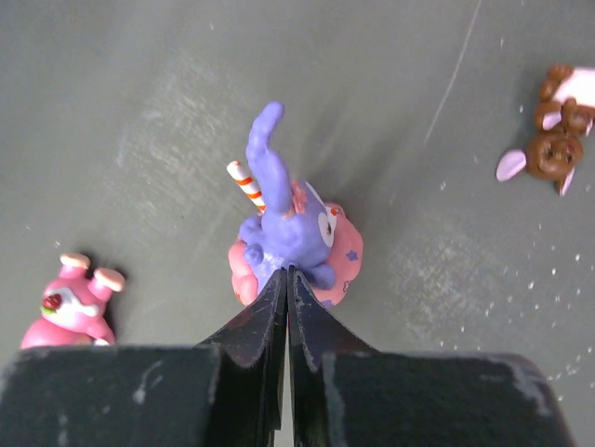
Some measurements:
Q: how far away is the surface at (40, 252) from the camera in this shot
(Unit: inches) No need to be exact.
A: 9 inches
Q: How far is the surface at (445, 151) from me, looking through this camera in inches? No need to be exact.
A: 7 inches
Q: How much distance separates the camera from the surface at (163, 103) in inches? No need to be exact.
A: 8 inches
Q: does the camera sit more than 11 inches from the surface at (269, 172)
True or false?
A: False
